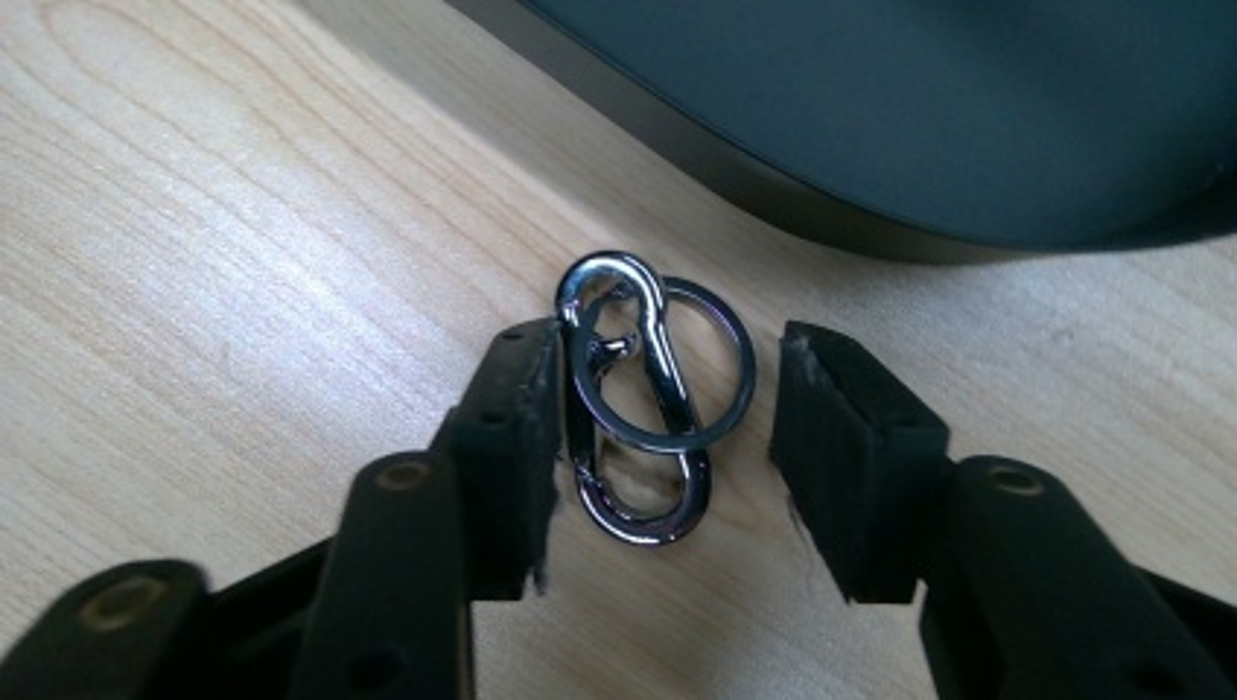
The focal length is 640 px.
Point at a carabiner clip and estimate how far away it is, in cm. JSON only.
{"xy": [611, 278], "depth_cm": 10.2}
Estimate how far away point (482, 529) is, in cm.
7.1
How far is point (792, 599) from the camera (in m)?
0.111
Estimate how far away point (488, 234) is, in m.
0.109
